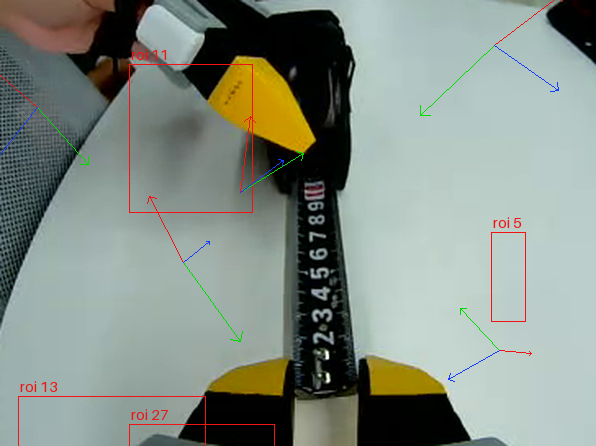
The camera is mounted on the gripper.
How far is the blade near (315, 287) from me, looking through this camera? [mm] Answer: 131 millimeters.
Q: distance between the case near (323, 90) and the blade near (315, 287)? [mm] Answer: 95 millimeters.
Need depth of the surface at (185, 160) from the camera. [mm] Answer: 226 millimeters.
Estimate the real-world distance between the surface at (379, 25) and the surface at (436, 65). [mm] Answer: 111 millimeters.
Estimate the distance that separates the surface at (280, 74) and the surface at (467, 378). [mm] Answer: 164 millimeters.
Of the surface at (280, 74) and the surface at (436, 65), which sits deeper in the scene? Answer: The surface at (436, 65).
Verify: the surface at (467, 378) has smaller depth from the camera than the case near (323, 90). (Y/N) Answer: Y.
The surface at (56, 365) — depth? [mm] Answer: 142 millimeters.
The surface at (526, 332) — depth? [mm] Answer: 130 millimeters.
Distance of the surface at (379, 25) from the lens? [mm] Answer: 335 millimeters.
